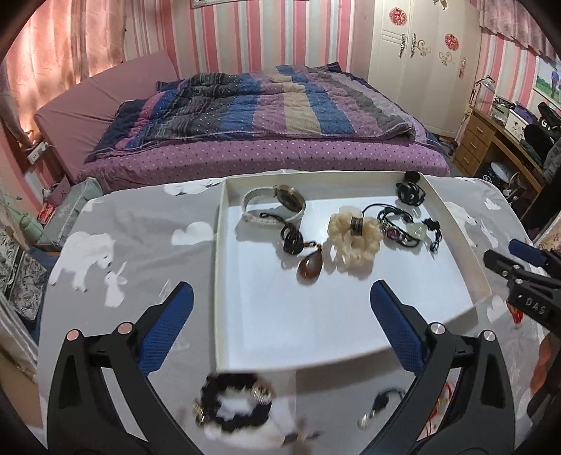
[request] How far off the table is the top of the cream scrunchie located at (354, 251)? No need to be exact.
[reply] It reaches 3 centimetres.
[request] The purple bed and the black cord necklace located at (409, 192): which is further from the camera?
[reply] That would be the purple bed.
